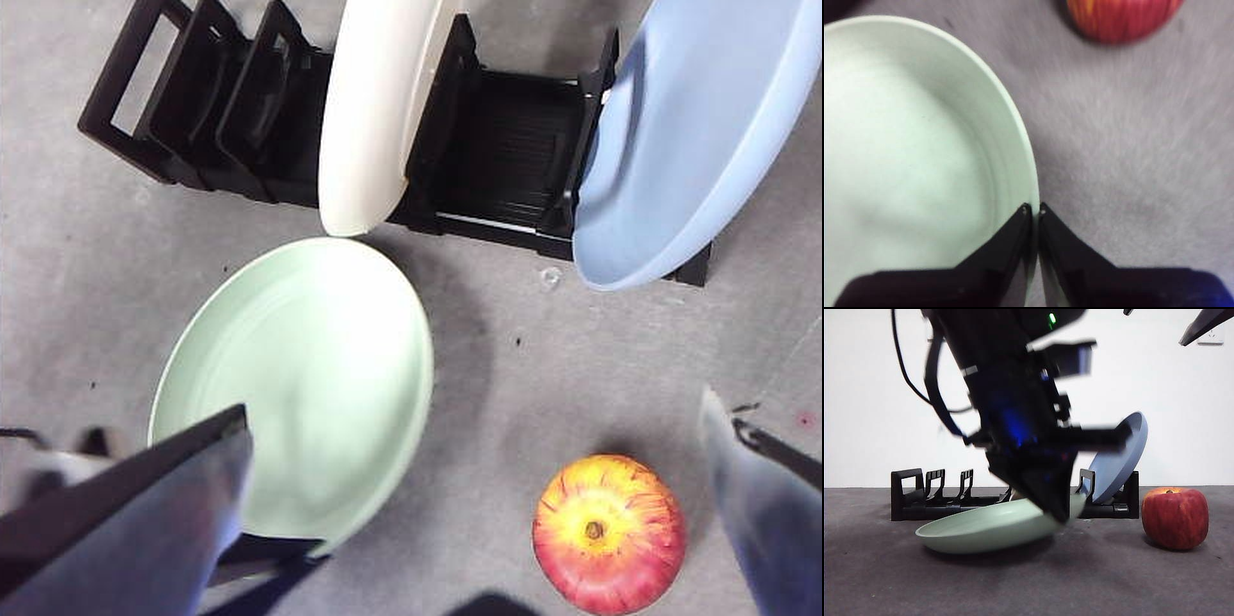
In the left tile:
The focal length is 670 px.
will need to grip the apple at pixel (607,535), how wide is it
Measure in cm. 6.6 cm
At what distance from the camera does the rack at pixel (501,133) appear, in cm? 43.9 cm
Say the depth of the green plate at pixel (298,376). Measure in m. 0.429 m
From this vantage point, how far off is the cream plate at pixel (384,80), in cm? 27.9 cm
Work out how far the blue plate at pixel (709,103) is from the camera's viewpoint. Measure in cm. 31.3 cm
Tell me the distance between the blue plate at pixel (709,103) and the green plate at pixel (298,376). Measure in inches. 11.3 in
